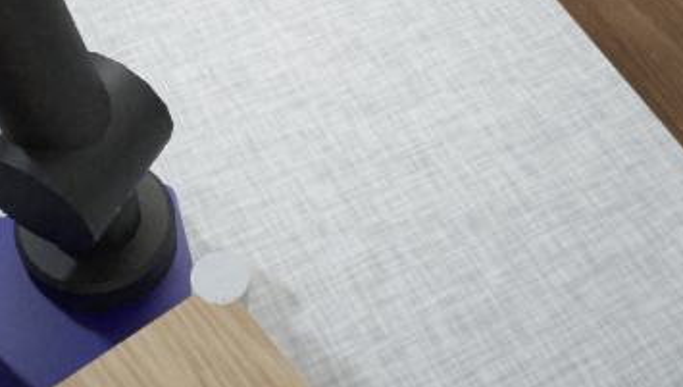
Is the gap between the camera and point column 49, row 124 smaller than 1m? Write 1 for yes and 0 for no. 1
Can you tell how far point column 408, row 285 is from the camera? 0.604m.
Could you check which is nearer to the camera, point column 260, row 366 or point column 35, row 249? Point column 260, row 366.
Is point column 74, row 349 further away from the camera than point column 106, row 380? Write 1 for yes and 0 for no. 1
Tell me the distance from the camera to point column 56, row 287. 0.545m.
